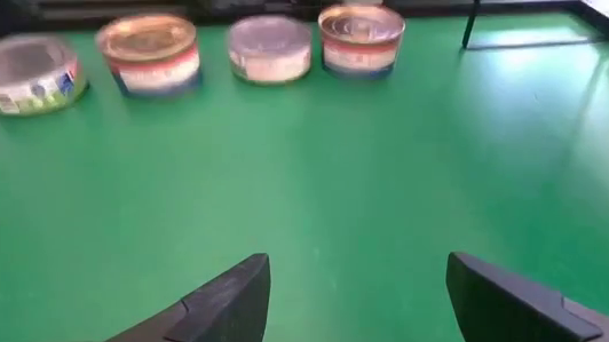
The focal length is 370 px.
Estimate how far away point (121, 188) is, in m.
0.27
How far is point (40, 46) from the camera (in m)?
0.34
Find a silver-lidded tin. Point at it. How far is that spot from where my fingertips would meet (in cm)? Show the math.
Where the fingertips would meet: at (365, 267), depth: about 10.9 cm
Silver-lidded tin: at (269, 38), depth: about 36.5 cm
Forward = object depth - fingertip depth = 36.5 - 10.9 = 25.6 cm
Right of the fingertips: about -7.0 cm
Down from the fingertips: about -18.2 cm
Straight-line distance = sqrt(forward^2 + right^2 + down^2) = sqrt(25.6^2 + (-7.0)^2 + (-18.2)^2) = 32.2 cm
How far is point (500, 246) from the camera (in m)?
0.24
